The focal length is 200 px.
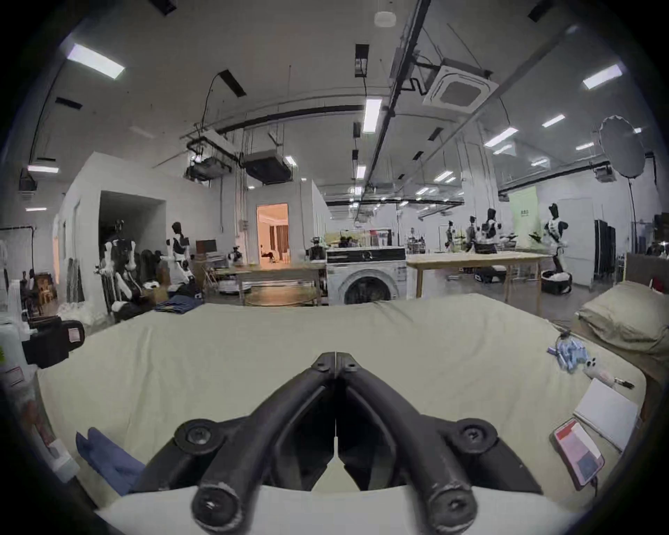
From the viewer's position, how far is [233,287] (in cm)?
355.1

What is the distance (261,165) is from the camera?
478.2cm

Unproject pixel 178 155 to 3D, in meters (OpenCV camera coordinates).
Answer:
(-4.805, -3.478, 4.214)

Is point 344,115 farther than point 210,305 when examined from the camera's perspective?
Yes

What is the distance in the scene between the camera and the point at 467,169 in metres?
5.11

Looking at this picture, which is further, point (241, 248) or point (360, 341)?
point (241, 248)

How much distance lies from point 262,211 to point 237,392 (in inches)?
283.40

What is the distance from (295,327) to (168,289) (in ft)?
12.06

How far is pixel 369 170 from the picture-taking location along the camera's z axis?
7132 mm

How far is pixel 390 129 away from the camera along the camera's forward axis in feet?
19.83

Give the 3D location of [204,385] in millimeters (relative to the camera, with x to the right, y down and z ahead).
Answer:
(-315, 285, 357)

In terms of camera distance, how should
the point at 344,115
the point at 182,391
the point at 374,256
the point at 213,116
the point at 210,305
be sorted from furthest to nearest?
the point at 344,115 → the point at 213,116 → the point at 374,256 → the point at 210,305 → the point at 182,391

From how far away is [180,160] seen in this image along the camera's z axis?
426.4 cm

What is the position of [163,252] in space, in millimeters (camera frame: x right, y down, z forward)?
(-4193, -375, 3665)

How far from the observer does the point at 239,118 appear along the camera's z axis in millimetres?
4328

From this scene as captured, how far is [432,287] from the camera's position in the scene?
3563 millimetres

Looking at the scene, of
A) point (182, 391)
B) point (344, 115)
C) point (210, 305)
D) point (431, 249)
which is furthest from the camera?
point (431, 249)

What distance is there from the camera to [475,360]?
0.40m

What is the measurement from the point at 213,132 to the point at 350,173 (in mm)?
6361

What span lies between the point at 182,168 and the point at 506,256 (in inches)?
295.63

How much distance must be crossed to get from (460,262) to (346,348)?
1.22 meters

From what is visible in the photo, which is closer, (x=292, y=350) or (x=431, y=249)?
(x=292, y=350)

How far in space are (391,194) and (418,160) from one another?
229.7cm
